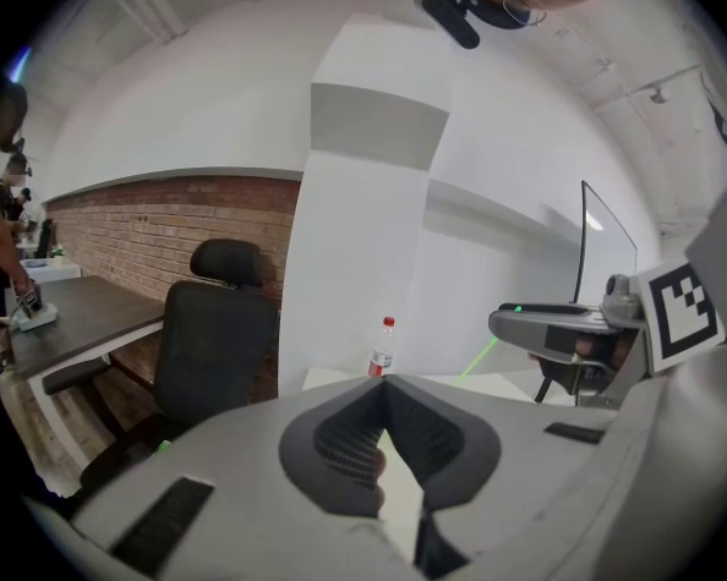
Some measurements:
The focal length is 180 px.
[request] Say the depth of the surface at (404,201). Use inches.
[reply] approximately 20.9 inches
[request] Please report the distance between the lens and the surface at (468,158). Use inches.
[reply] approximately 21.1 inches
[request] Find the difference in distance from the camera, the surface at (497,246) versus the surface at (222,373). Use inches.
[reply] approximately 9.1 inches
[request] What depth does the camera see the surface at (289,316) at? Use inches.
[reply] approximately 22.2 inches
[request] What distance is the surface at (334,374) from the camera at? Use inches.
[reply] approximately 22.0 inches
